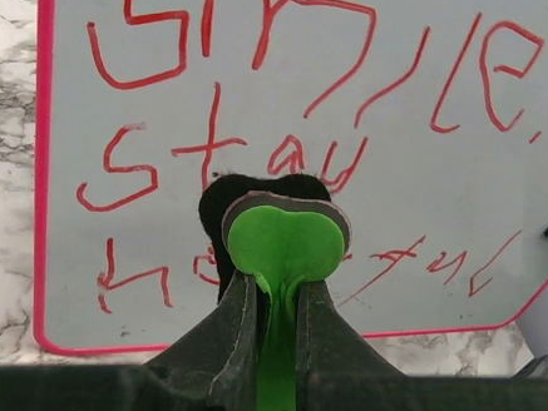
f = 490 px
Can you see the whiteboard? Yes.
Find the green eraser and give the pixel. [284, 242]
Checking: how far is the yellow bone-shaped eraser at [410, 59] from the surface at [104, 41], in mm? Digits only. Not in view.
